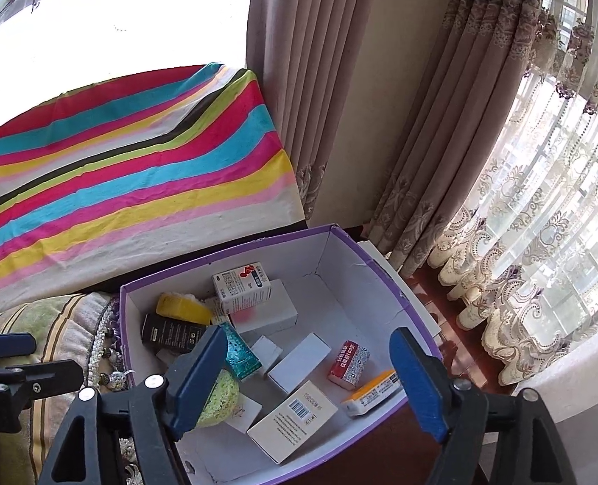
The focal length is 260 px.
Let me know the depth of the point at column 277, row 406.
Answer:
269 mm
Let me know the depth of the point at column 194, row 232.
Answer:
324 mm
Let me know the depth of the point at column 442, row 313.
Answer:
1009 mm
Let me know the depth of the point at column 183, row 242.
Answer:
310 mm
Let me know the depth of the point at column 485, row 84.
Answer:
473 mm
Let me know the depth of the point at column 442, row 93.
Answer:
630 mm
